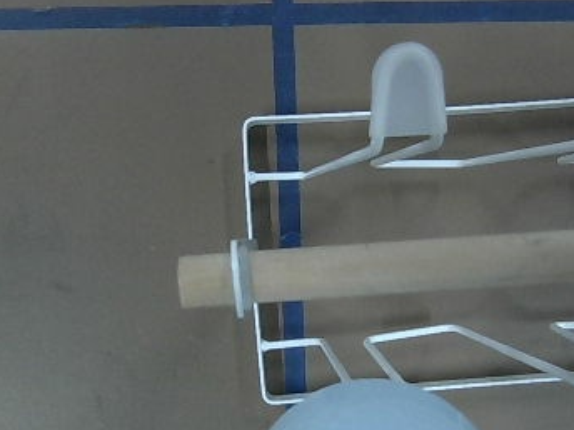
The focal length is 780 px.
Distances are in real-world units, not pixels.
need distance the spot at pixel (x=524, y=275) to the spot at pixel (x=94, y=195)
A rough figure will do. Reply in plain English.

~23 cm

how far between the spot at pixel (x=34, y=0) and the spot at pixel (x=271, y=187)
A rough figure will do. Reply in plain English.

Somewhere around 14 cm.

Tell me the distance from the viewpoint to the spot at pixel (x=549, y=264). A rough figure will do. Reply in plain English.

Close to 19 cm.

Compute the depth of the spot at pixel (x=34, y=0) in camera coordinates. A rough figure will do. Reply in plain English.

It's 37 cm away.

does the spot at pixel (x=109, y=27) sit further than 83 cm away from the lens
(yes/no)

No

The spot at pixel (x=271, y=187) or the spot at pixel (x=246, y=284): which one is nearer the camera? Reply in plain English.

That would be the spot at pixel (x=246, y=284).

